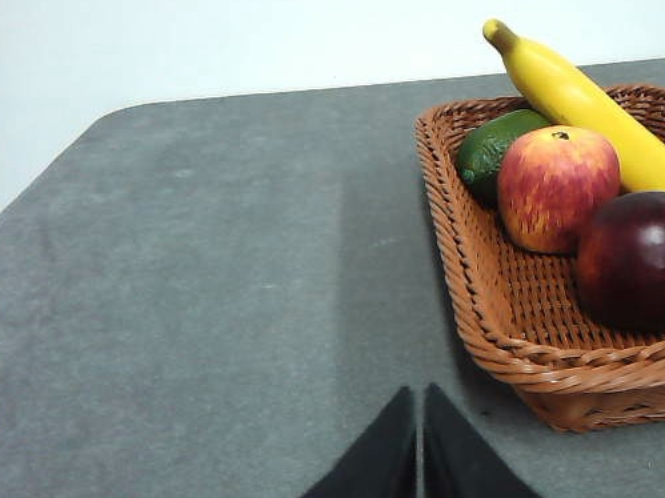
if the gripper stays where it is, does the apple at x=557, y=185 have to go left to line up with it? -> yes
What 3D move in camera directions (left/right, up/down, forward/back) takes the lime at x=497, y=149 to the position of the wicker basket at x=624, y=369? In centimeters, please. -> right by 2.1 cm, then down by 10.7 cm, then back by 17.7 cm
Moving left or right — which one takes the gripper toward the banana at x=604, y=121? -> right
